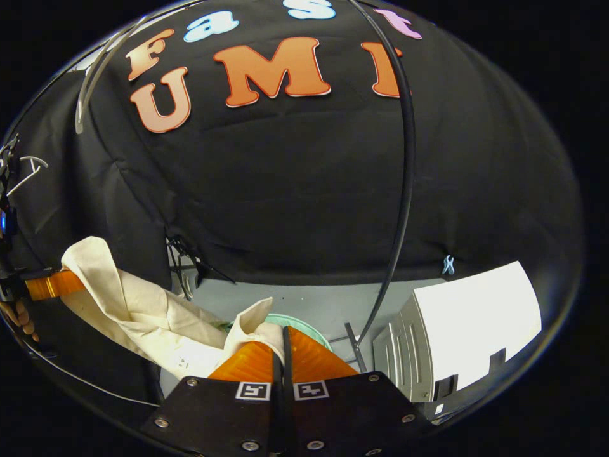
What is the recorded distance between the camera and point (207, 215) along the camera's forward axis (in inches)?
34.16

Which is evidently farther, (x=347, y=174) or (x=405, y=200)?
(x=347, y=174)

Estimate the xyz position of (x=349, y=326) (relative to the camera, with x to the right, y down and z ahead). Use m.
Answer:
(0.263, 0.593, 0.959)

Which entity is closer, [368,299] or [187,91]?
[187,91]

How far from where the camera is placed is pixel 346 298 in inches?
44.27

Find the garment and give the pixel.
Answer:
(136, 308)

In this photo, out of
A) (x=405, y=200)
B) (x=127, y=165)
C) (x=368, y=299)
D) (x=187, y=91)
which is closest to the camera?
(x=405, y=200)

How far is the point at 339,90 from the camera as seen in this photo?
0.55 m

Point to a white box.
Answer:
(466, 329)

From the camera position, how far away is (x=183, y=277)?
1157 mm

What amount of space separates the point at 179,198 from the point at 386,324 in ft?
4.33

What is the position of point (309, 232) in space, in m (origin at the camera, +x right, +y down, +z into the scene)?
(0.023, 0.022, 0.951)

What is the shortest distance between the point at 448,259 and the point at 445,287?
0.74m

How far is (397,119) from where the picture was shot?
0.61 meters

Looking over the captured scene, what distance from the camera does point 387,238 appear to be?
3.210ft

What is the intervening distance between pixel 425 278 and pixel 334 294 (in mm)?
675

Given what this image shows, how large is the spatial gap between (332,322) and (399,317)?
497 mm

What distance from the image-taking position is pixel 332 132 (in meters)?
0.66

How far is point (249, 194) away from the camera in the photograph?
0.81 meters
